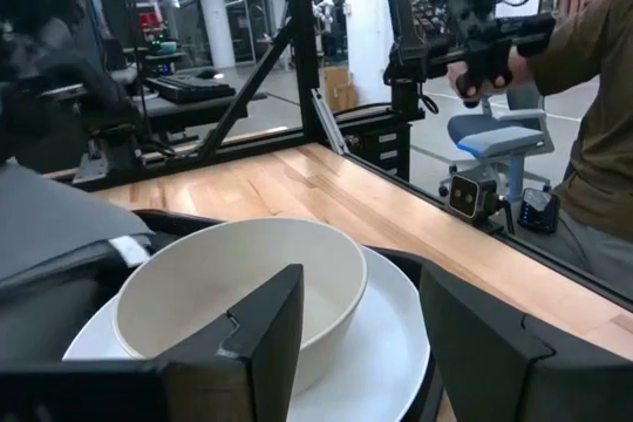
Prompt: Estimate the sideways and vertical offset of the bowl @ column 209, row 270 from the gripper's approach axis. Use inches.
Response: Aligning the claw with the bowl @ column 209, row 270 in the end effector's frame takes 4.4 inches left and 3.9 inches down.

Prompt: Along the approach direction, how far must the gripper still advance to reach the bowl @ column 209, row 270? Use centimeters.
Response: 18.8 centimeters along the approach axis.

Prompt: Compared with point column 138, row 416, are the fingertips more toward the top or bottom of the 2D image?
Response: The fingertips are closer to the top edge than point column 138, row 416.

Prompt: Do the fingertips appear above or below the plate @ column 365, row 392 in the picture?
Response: In the picture, the fingertips are above the plate @ column 365, row 392.

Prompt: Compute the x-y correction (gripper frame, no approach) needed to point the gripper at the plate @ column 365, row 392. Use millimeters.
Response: The alignment correction needed for the plate @ column 365, row 392 in gripper coordinates is 14 millimeters right and 143 millimeters down.

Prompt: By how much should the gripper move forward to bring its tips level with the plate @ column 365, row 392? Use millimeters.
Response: 101 millimeters forward.

